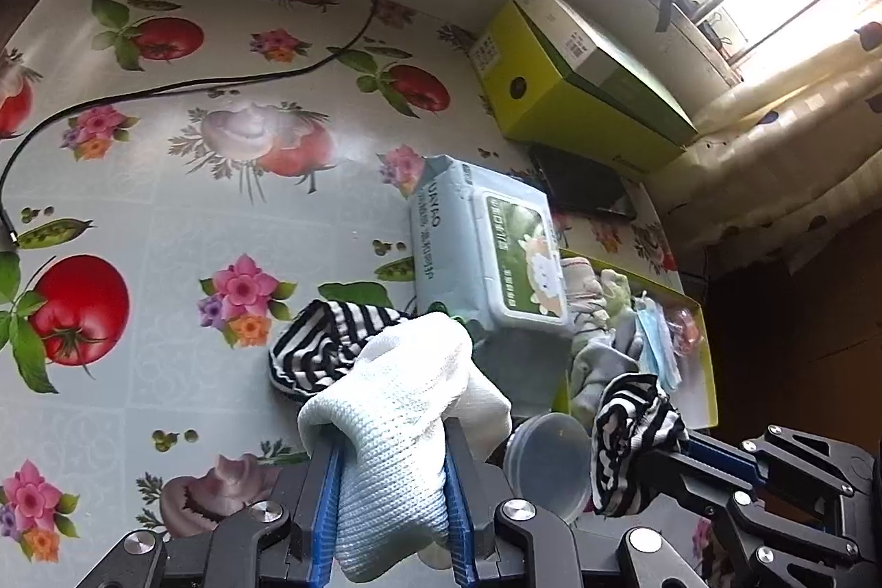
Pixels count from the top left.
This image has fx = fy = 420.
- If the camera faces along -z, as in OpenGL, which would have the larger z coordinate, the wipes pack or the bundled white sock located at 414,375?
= the bundled white sock
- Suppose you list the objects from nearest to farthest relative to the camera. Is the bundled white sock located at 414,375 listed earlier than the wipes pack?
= yes
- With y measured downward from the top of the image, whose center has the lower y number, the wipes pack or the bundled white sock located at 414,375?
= the wipes pack
